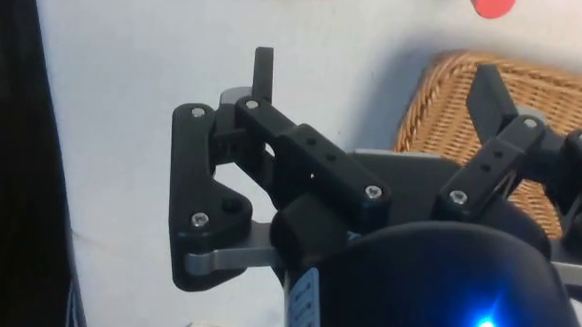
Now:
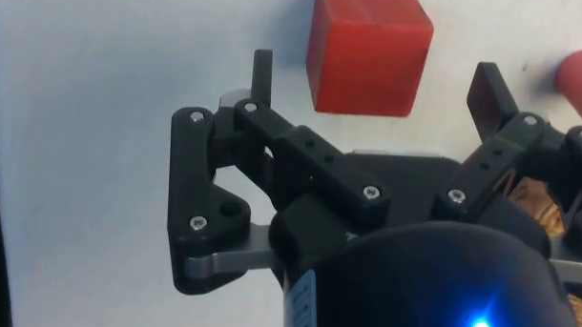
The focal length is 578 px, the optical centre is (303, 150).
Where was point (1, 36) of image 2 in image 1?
out of view
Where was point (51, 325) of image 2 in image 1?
[94, 185]
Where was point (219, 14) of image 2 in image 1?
out of view
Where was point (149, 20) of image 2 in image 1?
out of view
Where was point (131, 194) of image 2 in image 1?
[144, 75]
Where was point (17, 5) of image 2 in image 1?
out of view
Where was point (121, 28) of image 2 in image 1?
out of view
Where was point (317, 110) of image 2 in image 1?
out of view
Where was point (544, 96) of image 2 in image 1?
out of view
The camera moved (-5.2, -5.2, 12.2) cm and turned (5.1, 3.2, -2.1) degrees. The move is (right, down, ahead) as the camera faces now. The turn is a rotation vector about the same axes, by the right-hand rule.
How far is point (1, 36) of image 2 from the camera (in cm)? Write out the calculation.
Match in image 1: out of view, so can't triangulate
Depth ~ 29.8 cm
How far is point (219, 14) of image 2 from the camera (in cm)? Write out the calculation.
Match in image 1: out of view, so can't triangulate
Depth ~ 30.0 cm
